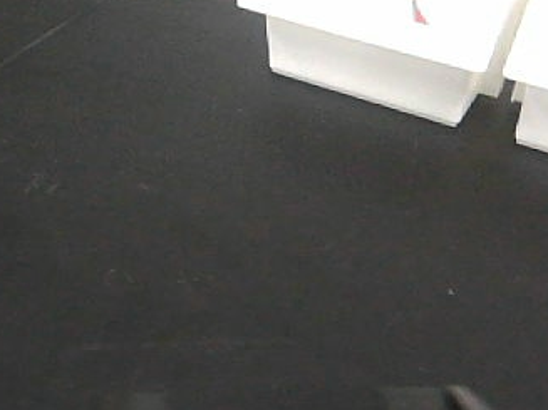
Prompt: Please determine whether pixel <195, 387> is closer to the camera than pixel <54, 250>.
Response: Yep.

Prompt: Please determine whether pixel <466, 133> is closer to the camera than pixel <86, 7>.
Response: Yep.

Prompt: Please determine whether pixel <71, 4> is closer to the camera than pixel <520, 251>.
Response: Nope.

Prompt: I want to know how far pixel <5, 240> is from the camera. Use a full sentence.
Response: The z-distance from the camera to pixel <5, 240> is 41.2 cm.

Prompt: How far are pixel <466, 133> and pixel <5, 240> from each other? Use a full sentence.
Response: The Euclidean distance from pixel <466, 133> to pixel <5, 240> measures 27.8 cm.

